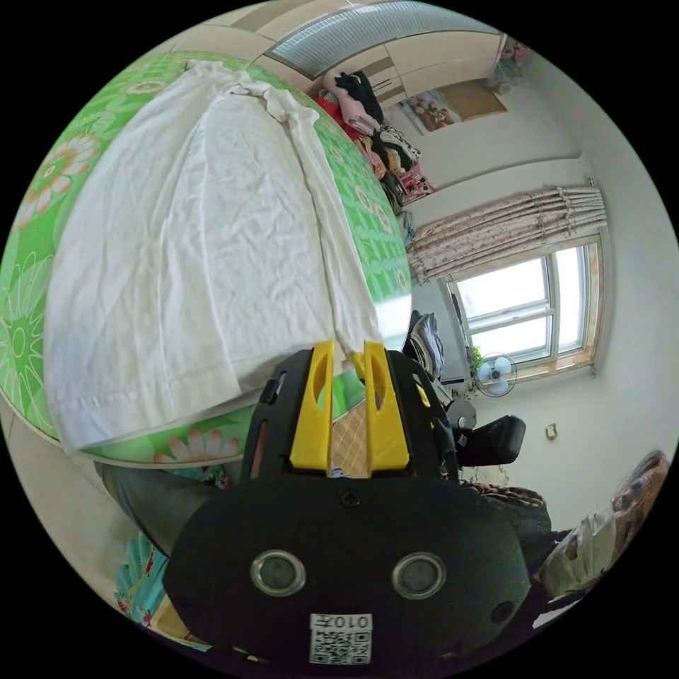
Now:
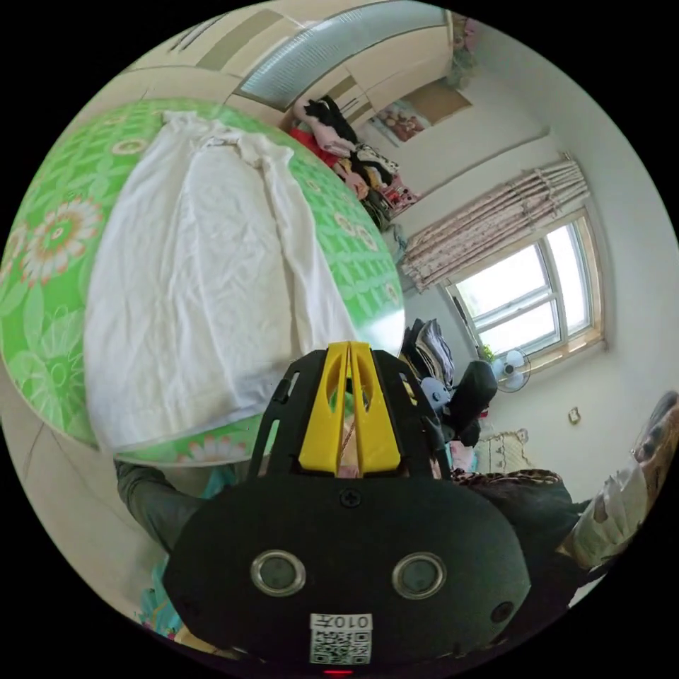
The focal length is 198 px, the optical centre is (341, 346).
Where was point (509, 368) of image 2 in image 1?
[496, 374]
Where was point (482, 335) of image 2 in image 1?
[474, 336]
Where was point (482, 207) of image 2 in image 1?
[497, 211]
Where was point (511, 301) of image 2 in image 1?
[508, 308]
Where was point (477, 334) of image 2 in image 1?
[470, 334]
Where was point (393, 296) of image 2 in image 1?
[403, 283]
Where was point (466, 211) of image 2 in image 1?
[481, 211]
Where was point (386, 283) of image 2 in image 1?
[397, 268]
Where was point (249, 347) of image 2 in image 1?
[254, 318]
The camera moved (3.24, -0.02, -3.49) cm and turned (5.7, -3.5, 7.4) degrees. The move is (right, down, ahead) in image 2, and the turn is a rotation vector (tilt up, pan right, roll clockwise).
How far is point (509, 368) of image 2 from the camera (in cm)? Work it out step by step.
Match in image 1: (496, 374)
Lens distortion: too large to triangulate
Estimated depth ≈ 181.1 cm
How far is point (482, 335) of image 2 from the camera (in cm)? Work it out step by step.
Match in image 1: (474, 336)
Lens distortion: too large to triangulate
Estimated depth ≈ 245.6 cm
